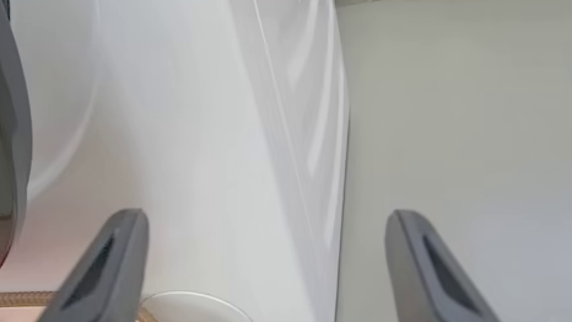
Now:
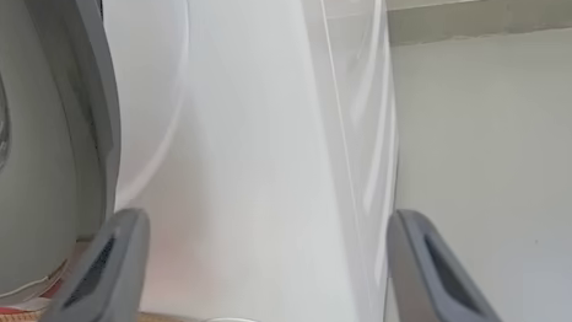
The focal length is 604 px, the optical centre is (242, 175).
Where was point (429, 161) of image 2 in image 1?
[380, 121]
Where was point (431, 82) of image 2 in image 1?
[381, 41]
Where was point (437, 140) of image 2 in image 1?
[388, 99]
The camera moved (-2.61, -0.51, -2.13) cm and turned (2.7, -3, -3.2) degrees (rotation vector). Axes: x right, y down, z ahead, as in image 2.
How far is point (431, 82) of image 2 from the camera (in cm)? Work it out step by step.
Same point in image 1: (381, 41)
Lens distortion: small
Without the rotation = (381, 41) rotated by (-2.7, 3, 3.2) degrees = (420, 78)
Shift in x = 420 − 431 = -11 px
Pixels from centre = 420 − 242 = 178 px
Depth = (focal length × move right − pixels from centre × move ahead) / shift = (604 × (-2.61) − 178 × (-2.13)) / (-11) = (-1576.44 − (-379.14)) / (-11) = -1197.3 / (-11) = 108.8 cm
